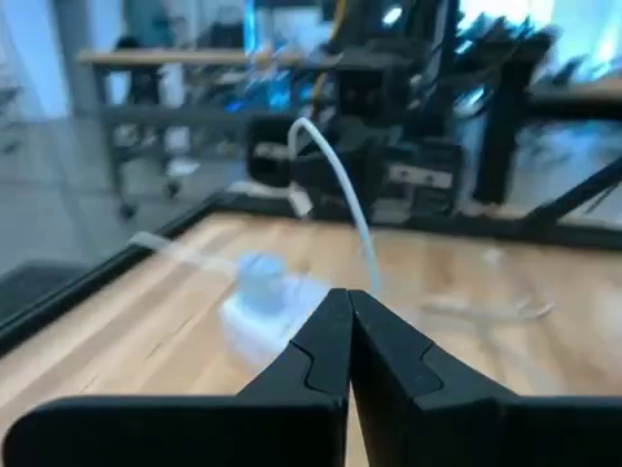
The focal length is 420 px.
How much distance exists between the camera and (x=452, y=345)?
40.1 centimetres

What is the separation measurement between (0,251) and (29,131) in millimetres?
2701

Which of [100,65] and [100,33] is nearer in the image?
[100,65]

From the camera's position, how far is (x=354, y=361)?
0.085 meters

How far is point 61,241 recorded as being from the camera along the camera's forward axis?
8.040 feet

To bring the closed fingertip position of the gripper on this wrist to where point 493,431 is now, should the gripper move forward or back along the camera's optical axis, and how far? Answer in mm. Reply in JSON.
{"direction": "back", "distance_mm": 71}

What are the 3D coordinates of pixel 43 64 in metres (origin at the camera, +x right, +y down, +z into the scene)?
(-2.782, -1.758, 4.335)

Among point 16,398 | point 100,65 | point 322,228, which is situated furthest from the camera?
point 100,65

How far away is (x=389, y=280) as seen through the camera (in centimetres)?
51.9

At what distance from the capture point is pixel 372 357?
0.076 metres

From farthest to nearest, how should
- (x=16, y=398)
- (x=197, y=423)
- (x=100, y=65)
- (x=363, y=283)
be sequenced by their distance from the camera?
(x=100, y=65) > (x=363, y=283) > (x=16, y=398) > (x=197, y=423)

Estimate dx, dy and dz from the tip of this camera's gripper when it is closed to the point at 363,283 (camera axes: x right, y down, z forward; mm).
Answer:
(54, 41, 399)

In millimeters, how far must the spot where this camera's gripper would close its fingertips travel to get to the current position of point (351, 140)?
223

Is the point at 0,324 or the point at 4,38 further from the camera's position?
the point at 4,38

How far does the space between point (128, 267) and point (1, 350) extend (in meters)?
0.175

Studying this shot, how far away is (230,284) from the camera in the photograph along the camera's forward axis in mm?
499

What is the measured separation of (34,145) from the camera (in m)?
4.229

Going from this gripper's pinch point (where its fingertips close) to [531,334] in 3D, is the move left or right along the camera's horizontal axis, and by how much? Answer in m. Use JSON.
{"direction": "right", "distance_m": 0.213}

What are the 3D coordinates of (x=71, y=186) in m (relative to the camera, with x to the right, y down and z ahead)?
(-1.962, -0.388, 3.429)

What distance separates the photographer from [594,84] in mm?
893

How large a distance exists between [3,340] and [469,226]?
60.0 cm

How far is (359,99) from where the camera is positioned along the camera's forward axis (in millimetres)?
340

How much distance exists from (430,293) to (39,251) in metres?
2.482

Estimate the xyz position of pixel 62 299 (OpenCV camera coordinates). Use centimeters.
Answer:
(-26.2, 6.9, 44.0)

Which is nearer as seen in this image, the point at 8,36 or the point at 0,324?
the point at 0,324

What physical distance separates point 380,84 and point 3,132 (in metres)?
5.240

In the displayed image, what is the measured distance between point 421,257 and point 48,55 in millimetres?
5105
